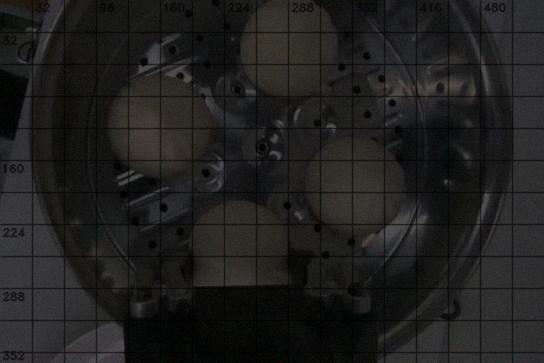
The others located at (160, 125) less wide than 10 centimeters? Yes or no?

yes

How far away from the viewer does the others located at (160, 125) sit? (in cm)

Close to 21.8 centimeters.

